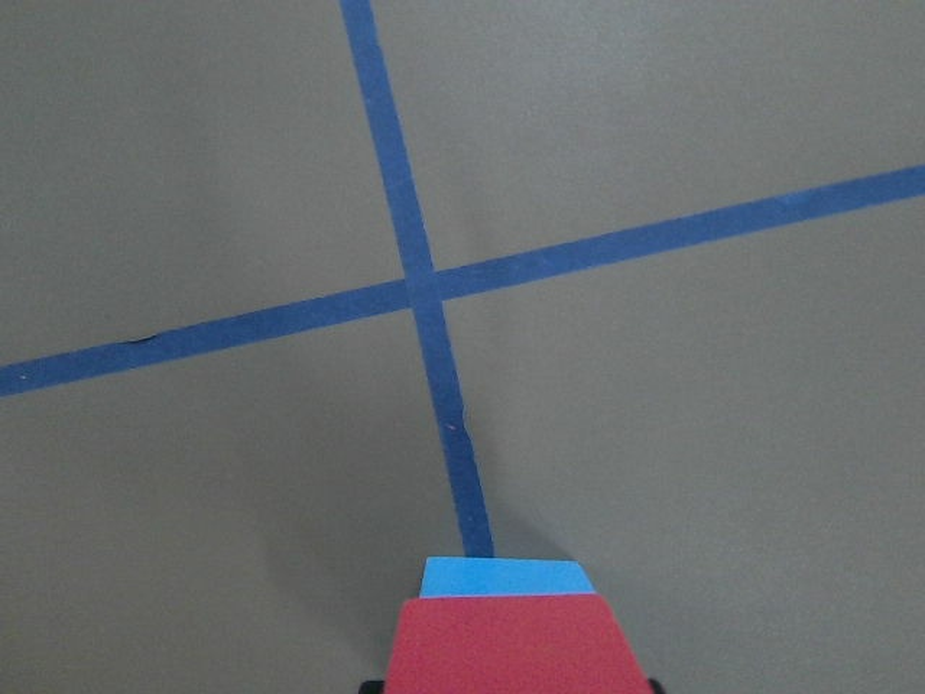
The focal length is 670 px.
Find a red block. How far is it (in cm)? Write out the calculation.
Pixel: (538, 644)
Edge pixels: (395, 644), (627, 644)
Apparent span = 627 − 395 = 232 px
Physical span ≈ 5.1 cm
Distance from the camera = focal length × physical span ÷ apparent span = 670 × 5.1 ÷ 232 = 14.7 cm
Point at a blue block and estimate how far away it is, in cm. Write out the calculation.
Pixel: (451, 577)
Edge pixels: (424, 576), (586, 576)
Apparent span = 586 − 424 = 162 px
Physical span ≈ 5.0 cm
Distance from the camera = focal length × physical span ÷ apparent span = 670 × 5.0 ÷ 162 = 20.7 cm
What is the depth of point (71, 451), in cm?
22.6
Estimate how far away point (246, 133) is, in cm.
22.6
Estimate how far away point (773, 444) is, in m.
0.22
